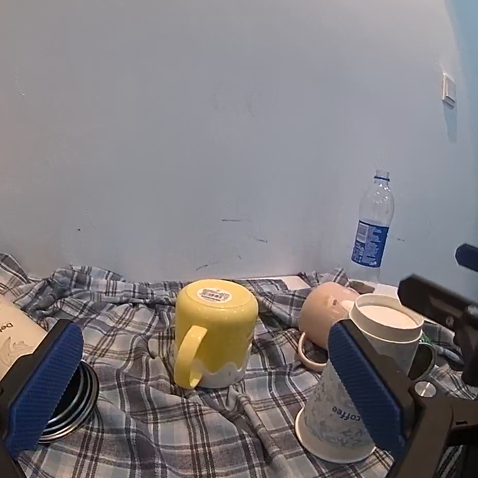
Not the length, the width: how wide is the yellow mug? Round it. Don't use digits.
Three inches

